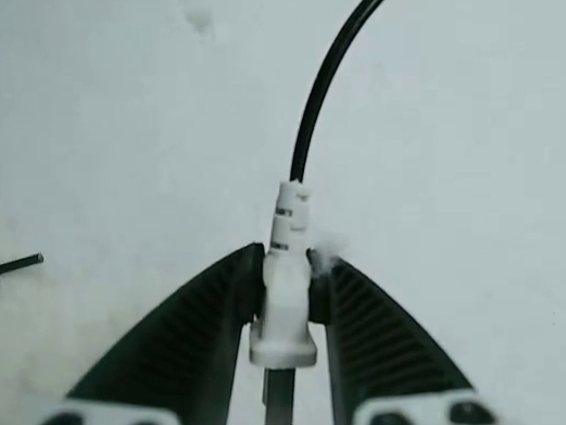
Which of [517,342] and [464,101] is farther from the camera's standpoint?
[464,101]

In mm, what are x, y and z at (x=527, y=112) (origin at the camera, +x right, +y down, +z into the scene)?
(141, -58, 276)

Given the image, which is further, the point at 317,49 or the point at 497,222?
the point at 317,49

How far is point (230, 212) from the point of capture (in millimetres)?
270

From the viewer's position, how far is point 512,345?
0.714ft

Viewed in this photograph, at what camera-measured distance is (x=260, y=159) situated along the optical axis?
0.285 meters

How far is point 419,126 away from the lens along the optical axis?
0.921 ft

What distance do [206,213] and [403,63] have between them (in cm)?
15.6

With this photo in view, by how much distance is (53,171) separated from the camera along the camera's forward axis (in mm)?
300

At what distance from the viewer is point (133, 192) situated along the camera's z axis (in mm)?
285

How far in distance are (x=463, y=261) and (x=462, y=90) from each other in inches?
4.40

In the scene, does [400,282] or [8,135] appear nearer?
[400,282]

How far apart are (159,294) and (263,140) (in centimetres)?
10.5

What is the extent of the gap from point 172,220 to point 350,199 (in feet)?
0.323

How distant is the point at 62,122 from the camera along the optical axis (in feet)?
1.044

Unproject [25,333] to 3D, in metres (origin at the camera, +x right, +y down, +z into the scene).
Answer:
(-0.128, 0.060, 0.253)

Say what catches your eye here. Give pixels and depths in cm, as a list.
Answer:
- white plug (289, 222): 13.3 cm

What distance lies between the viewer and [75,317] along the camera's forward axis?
0.831 feet
